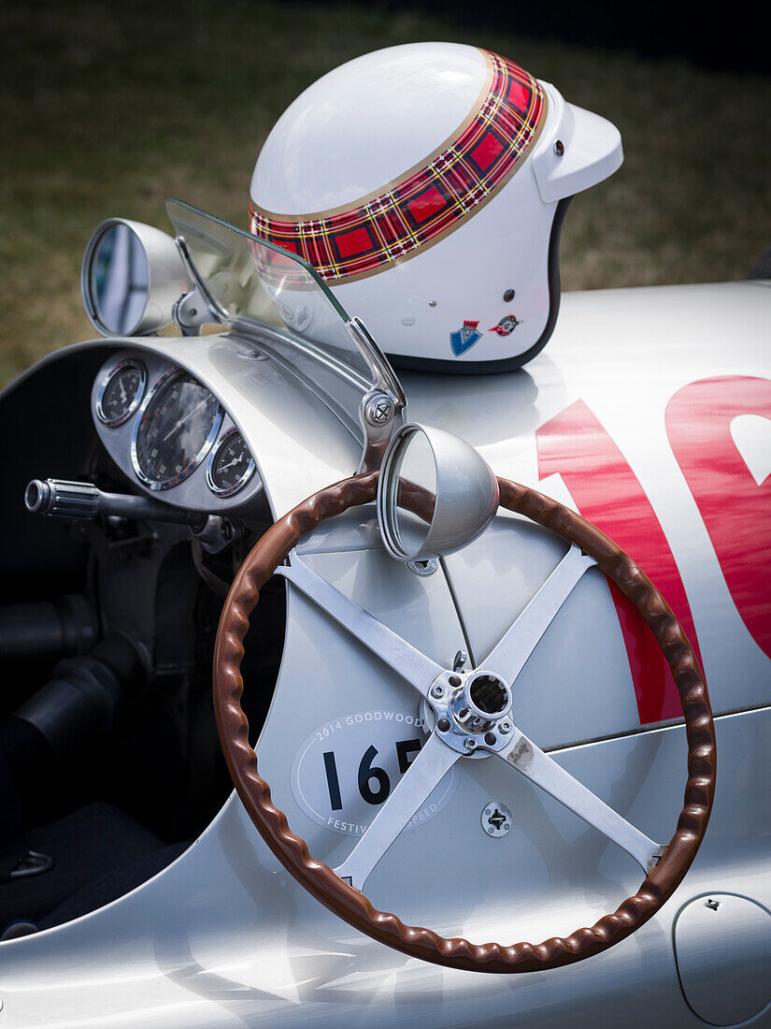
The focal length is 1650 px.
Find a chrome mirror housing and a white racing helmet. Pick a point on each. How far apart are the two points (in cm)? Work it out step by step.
Chrome mirror housing: pixel (433, 494), depth ≈ 120.6 cm
White racing helmet: pixel (432, 197), depth ≈ 139.4 cm
Gap in the image plane ≈ 25.3 cm
Depth gap = 139.4 - 120.6 = 18.8 cm
Distance = √(gap in the image plane² + depth gap²) = √(25.3² + 18.8²) = 31.5 cm
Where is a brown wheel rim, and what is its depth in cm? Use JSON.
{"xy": [358, 901], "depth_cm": 116.7}
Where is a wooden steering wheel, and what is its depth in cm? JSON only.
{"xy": [464, 731], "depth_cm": 122.9}
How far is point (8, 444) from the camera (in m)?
1.64
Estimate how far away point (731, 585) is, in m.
1.36
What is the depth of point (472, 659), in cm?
126.7
